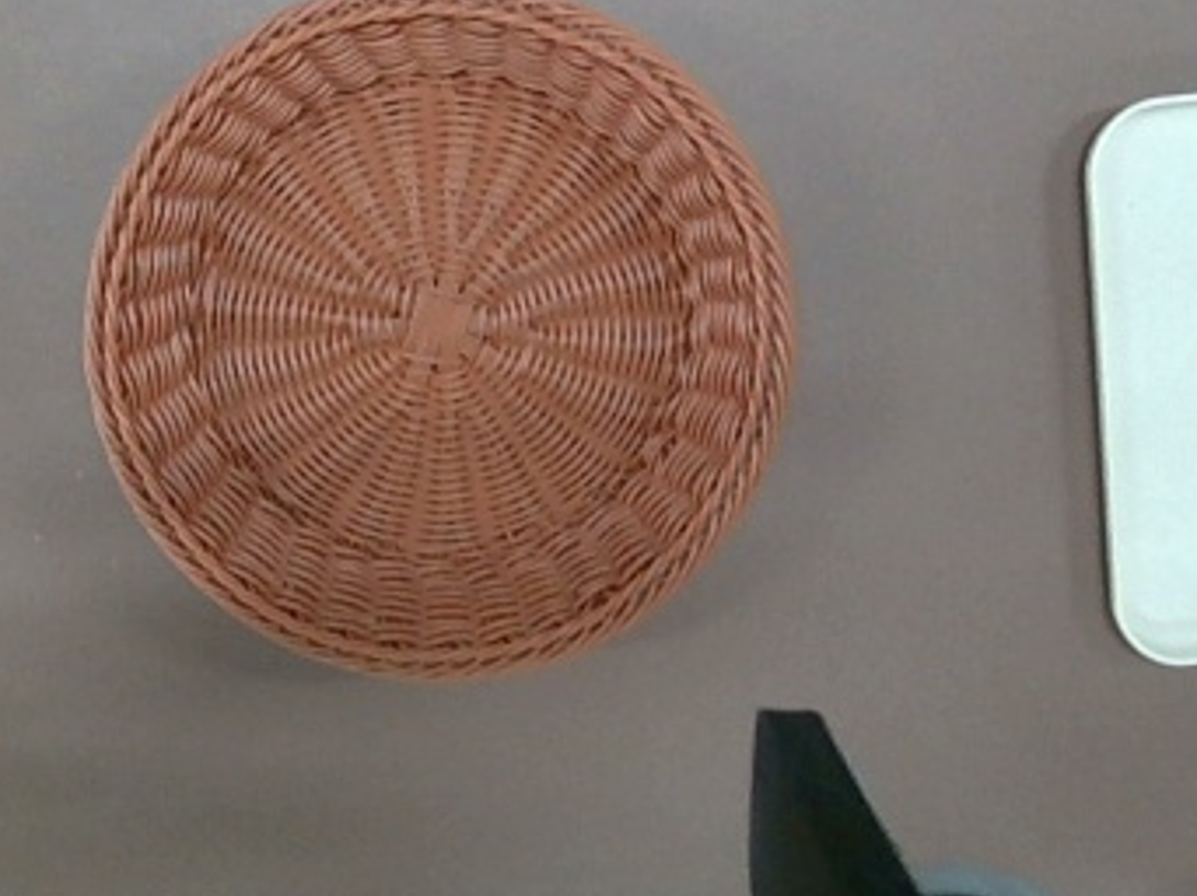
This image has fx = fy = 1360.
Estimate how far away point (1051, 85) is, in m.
0.612
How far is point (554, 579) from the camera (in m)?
0.598
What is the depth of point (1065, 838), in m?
0.650
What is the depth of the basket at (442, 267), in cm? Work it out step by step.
Actual size ~ 29.0 cm
Edges: (192, 577), (687, 82)
Apparent size = sqrt((687 - 192)**2 + (577 - 82)**2) = 700 px
Depth = focal length * actual size / apparent size = 1360 * 29.0 / 700 = 56.3 cm
